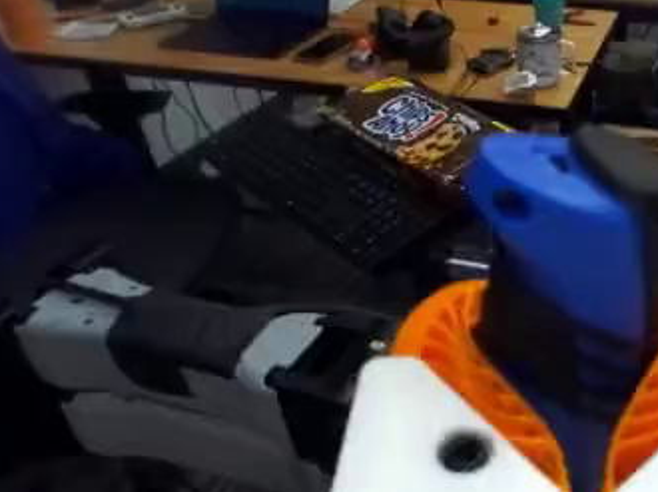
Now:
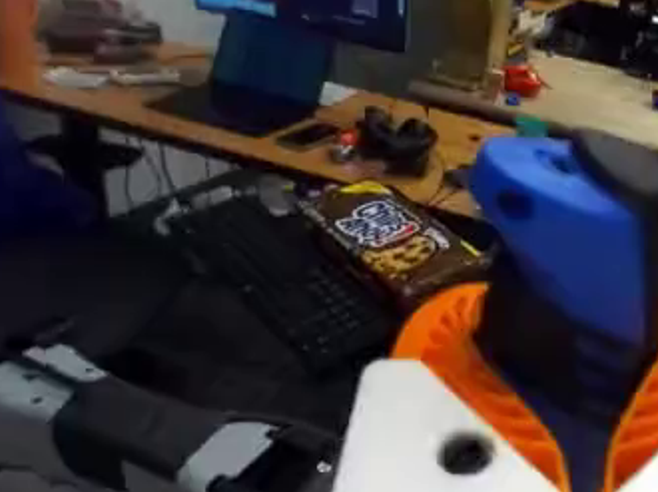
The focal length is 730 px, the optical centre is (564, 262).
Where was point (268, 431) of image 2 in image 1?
[316, 319]
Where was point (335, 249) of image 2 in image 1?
[368, 151]
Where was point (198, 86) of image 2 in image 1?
[207, 17]
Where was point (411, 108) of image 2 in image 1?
[423, 1]
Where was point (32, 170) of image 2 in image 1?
[71, 128]
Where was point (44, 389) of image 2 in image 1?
[92, 310]
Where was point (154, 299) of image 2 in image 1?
[213, 236]
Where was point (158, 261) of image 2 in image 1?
[209, 200]
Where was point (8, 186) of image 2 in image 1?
[52, 149]
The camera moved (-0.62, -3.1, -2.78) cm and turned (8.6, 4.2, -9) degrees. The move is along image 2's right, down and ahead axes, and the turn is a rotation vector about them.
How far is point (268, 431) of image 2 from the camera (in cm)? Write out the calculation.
Match in image 1: (316, 319)
Lens distortion: small
Corrected for the turn = (316, 319) rotated by (-8.6, -4.2, 9) degrees = (234, 388)
Disparity in y = 388 - 431 = -43 px
Pixels from centre = 388 - 262 = 126 px
Depth = (focal length × move down - pixels from centre × move ahead) / disparity = (730 × (-3.1) - 126 × (-2.78)) / (-43) = (-2263 - (-350.28)) / (-43) = -1912.72 / (-43) = 44.5 cm
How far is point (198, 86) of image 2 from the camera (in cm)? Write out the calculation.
Match in image 1: (207, 17)
Lens distortion: small
Corrected for the turn = (207, 17) rotated by (-8.6, -4.2, 9) degrees = (191, 71)
Disparity in y = 71 - 86 = -15 px
Pixels from centre = 71 - 262 = -191 px
Depth = (focal length × move down - pixels from centre × move ahead) / disparity = (730 × (-3.1) - (-191) × (-2.78)) / (-15) = (-2263 - 530.98) / (-15) = -2793.98 / (-15) = 186.3 cm
